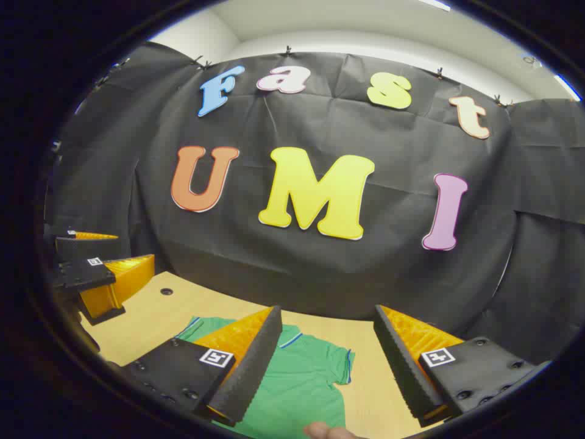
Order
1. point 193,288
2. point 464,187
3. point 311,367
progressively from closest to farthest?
point 311,367
point 464,187
point 193,288

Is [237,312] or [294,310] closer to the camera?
[237,312]

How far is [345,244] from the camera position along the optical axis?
625 mm

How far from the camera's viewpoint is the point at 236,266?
69.9 cm

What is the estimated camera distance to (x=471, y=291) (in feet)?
1.627

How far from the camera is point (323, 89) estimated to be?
0.666m

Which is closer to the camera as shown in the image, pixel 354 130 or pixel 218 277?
pixel 354 130

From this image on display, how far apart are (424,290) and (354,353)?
383mm

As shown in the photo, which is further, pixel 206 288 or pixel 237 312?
pixel 206 288

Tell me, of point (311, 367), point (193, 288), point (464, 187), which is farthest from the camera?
point (193, 288)

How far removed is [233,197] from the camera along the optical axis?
70.2 cm

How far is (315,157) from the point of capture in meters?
0.658

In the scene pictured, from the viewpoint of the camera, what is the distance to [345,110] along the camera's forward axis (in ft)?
2.121

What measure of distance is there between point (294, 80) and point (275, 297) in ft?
3.502

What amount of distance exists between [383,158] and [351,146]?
127mm

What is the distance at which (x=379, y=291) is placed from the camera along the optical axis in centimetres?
60.9

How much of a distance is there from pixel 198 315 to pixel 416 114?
121.2 centimetres

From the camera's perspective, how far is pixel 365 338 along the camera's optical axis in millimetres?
513

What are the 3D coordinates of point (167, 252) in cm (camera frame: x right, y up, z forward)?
(-60.2, -16.6, 76.9)

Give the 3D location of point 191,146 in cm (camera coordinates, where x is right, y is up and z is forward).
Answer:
(-48.2, 37.6, 74.9)

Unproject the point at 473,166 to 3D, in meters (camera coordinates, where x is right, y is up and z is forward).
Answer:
(0.717, 0.263, 0.503)

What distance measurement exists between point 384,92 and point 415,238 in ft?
2.381

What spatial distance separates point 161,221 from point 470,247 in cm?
133.1
